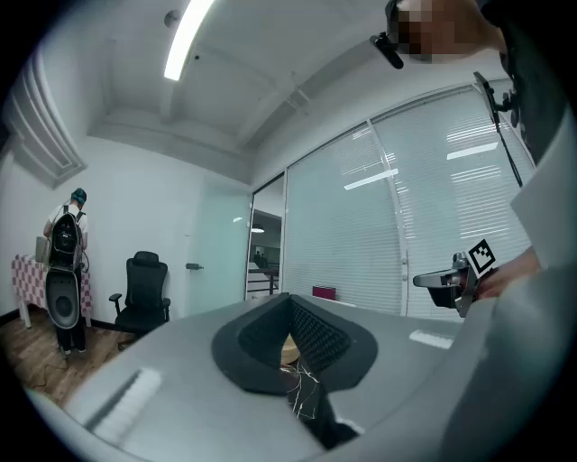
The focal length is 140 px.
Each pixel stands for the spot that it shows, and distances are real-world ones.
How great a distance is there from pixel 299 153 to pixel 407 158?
1.266 meters

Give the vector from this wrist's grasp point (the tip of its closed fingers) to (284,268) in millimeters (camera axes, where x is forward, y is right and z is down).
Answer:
(1363, -54, 385)

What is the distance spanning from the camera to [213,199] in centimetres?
199.9

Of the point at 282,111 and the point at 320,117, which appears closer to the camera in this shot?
the point at 320,117

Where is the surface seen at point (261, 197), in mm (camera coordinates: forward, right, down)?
(2816, -587, -679)

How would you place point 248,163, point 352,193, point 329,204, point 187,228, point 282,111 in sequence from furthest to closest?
point 248,163 → point 282,111 → point 187,228 → point 329,204 → point 352,193

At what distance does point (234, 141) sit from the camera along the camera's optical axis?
2.448 metres

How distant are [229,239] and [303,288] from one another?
1.450 m

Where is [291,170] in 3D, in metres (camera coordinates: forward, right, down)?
(1.727, 0.041, -0.787)

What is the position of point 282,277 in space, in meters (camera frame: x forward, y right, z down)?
(1.452, -0.066, 0.537)

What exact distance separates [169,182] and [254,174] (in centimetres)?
155.1

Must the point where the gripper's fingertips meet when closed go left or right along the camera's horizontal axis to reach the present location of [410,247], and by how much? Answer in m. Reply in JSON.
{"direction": "right", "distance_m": 0.731}

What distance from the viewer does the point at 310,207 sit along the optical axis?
4.443 feet

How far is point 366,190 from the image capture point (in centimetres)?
94.3

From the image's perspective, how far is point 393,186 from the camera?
2.572 ft

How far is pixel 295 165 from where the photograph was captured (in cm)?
168.4

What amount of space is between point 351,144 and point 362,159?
0.764ft

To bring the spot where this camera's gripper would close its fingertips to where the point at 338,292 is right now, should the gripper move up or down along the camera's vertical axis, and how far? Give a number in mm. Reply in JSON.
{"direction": "down", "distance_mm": 442}

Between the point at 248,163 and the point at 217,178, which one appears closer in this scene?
the point at 217,178

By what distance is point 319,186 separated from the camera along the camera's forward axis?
1314mm

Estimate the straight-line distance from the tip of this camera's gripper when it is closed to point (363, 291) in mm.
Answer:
958

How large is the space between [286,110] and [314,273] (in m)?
2.701

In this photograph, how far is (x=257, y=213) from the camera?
9.650 ft

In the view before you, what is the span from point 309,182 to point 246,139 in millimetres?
2001

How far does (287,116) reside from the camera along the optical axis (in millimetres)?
2137

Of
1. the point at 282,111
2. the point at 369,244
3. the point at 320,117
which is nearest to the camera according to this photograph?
the point at 369,244

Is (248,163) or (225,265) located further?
(248,163)
